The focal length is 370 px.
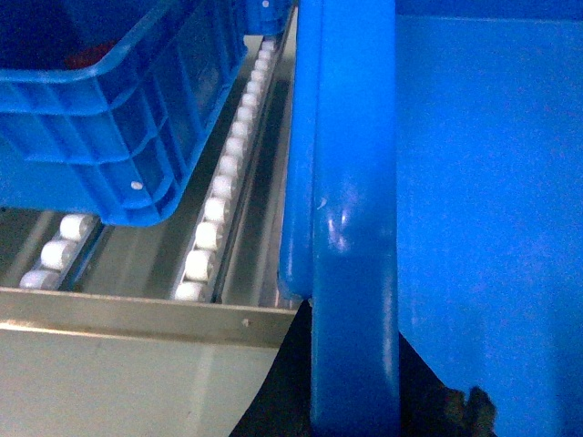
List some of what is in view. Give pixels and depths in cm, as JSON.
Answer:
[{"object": "blue crate", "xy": [101, 101], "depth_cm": 27.1}, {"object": "white rollers", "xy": [214, 214], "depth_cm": 39.6}, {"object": "box", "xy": [474, 182], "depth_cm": 23.7}]

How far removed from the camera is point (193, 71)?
420mm

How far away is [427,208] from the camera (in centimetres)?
23.2

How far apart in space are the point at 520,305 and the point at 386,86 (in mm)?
199

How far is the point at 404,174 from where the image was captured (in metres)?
0.239

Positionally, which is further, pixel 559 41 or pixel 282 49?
pixel 282 49

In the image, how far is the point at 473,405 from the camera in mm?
60

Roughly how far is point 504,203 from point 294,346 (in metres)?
0.209

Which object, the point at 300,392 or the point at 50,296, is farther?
the point at 50,296

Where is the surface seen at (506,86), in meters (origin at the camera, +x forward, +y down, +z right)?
(0.252, -0.097, 0.141)

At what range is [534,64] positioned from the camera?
257mm

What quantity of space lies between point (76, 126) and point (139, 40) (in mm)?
84

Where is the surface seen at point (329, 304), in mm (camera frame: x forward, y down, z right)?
(65, 14, 5)

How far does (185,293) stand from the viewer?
1.090ft

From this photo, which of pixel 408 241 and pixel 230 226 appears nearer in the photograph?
pixel 408 241

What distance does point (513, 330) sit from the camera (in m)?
0.213

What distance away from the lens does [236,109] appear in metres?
0.585

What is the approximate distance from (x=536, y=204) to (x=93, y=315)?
36.2 centimetres
